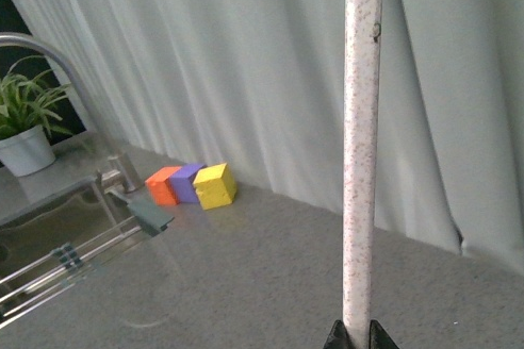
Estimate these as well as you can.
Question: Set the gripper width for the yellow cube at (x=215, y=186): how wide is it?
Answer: 74 millimetres.

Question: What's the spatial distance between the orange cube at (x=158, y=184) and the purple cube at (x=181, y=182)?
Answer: 61 millimetres.

